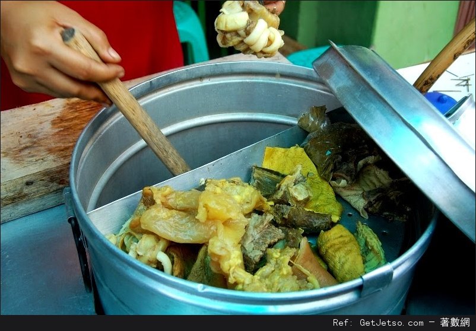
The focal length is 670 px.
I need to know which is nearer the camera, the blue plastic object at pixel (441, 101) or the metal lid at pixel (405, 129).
the metal lid
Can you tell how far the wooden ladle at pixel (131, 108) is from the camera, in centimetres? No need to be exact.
approx. 71 centimetres
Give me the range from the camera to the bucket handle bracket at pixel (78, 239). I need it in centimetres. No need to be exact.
approx. 71 centimetres
